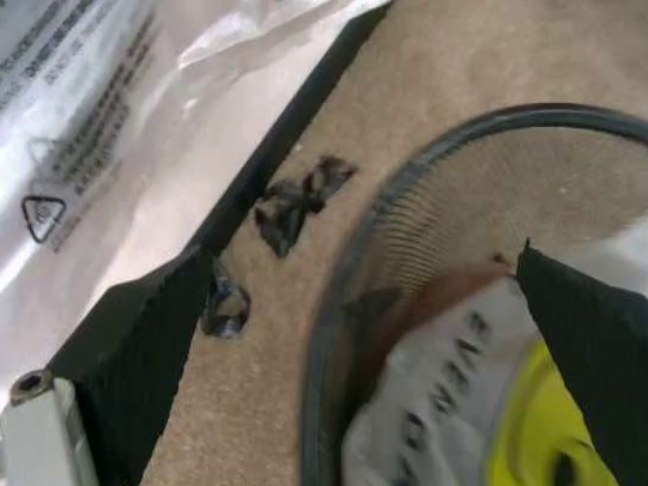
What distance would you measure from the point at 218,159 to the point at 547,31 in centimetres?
47.0

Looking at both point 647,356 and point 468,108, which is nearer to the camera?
point 647,356

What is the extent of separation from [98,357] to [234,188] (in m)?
0.354

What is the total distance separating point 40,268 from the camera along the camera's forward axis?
0.191 metres

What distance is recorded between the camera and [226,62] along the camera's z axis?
25.2 centimetres

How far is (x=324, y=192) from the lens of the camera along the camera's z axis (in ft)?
1.567

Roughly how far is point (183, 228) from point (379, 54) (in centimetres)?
32.5

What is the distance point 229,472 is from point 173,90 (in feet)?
0.911

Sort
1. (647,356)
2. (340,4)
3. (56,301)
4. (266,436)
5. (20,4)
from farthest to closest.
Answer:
(266,436) → (340,4) → (56,301) → (20,4) → (647,356)

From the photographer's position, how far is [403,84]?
1.728 ft

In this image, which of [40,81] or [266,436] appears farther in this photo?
[266,436]

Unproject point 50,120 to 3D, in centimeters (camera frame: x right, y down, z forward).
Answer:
(-12.3, -4.1, 17.7)

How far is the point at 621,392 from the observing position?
82 mm

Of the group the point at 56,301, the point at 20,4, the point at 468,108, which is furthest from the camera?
the point at 468,108

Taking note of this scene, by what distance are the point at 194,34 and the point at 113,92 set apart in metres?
0.056

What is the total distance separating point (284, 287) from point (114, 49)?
0.274 m

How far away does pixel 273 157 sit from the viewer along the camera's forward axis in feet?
1.529

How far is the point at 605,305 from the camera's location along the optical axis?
0.288 feet

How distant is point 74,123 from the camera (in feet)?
0.612

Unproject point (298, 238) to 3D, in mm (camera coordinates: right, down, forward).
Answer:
(-29, -3, 458)

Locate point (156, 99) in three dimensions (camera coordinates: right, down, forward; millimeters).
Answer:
(-96, -61, 226)

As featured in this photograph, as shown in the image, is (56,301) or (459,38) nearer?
(56,301)

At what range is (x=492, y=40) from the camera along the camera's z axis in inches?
21.25
